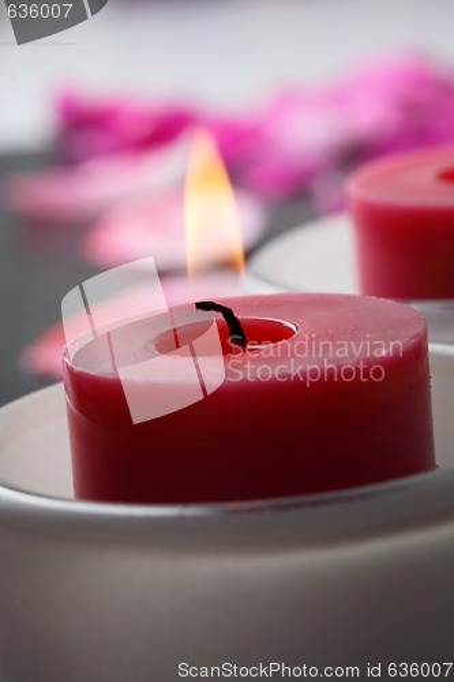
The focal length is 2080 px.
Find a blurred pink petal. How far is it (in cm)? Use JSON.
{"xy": [164, 232], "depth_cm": 44.6}
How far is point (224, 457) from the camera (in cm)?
20.5
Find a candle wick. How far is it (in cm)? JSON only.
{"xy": [228, 318], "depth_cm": 21.5}
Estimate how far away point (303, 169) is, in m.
0.491
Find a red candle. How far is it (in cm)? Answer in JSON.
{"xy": [261, 405], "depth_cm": 20.4}
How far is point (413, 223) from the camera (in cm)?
27.8
